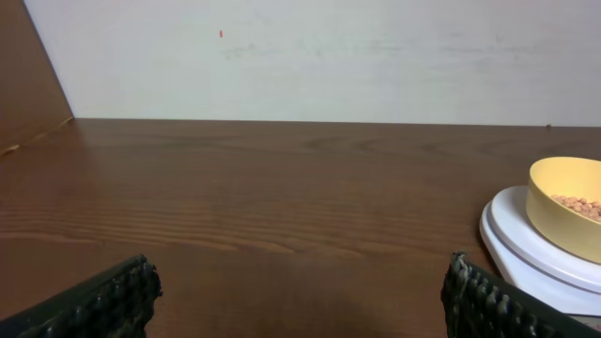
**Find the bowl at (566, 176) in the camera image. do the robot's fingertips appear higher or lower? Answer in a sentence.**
The robot's fingertips are lower in the camera image.

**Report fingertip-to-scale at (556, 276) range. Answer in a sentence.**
The gap is 27.3 centimetres.

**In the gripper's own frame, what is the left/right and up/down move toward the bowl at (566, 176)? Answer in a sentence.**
The gripper should go 27.1 centimetres to the right and 7.1 centimetres down.

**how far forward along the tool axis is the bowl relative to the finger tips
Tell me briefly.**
Approx. 20.5 centimetres.

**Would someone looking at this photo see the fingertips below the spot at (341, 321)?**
No.

